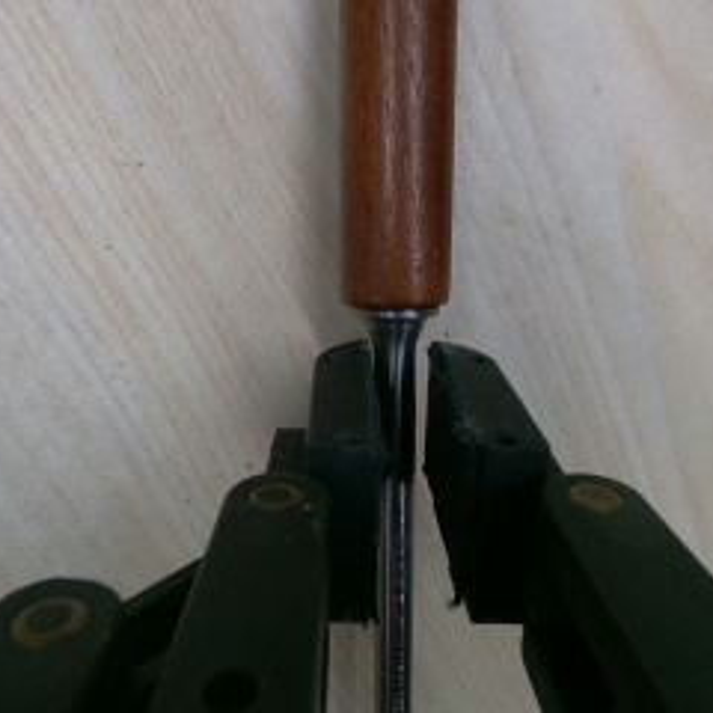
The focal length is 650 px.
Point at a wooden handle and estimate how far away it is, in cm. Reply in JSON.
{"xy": [399, 31], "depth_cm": 7.8}
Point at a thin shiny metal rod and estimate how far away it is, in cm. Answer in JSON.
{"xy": [393, 328], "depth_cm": 8.8}
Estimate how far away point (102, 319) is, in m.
0.11
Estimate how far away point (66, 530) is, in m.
0.11
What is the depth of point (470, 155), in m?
0.12
